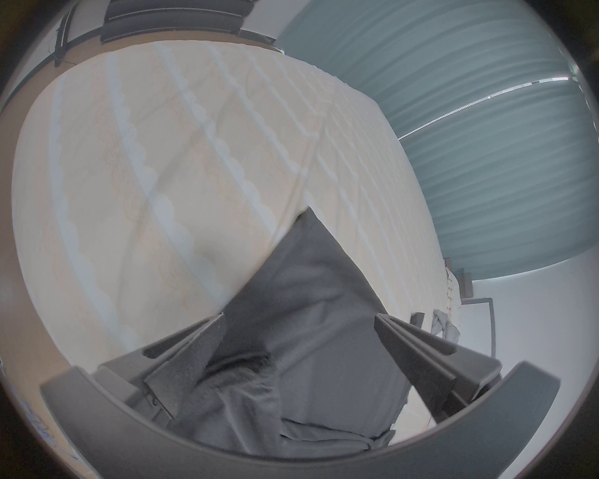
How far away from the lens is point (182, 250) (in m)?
0.10

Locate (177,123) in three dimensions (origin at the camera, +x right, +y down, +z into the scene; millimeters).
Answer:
(-118, -113, 112)

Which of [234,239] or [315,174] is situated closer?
[234,239]

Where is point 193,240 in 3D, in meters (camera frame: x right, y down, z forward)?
(-0.082, 0.001, 0.112)

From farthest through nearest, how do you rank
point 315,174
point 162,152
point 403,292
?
point 403,292 > point 315,174 > point 162,152

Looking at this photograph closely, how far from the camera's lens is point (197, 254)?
0.11m

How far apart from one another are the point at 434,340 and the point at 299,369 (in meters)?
0.13

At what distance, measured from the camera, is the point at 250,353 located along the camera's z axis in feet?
0.37

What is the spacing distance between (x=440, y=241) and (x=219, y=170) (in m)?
1.92

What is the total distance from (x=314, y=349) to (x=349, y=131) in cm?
44.5

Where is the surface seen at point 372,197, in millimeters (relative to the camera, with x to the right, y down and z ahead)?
(161, -92, 327)

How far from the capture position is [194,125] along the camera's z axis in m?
0.12

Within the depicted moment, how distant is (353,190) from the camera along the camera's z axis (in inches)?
10.91

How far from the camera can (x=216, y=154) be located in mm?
135

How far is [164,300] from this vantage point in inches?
3.55

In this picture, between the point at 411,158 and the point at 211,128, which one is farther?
the point at 411,158

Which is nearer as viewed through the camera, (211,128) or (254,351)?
(254,351)

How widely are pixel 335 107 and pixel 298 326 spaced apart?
47.7 cm

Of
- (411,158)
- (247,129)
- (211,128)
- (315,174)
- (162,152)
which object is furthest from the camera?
(411,158)

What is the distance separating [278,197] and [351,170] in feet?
0.64

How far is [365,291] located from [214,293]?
0.20 metres

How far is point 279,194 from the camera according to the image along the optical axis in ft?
0.56

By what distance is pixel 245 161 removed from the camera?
0.15m
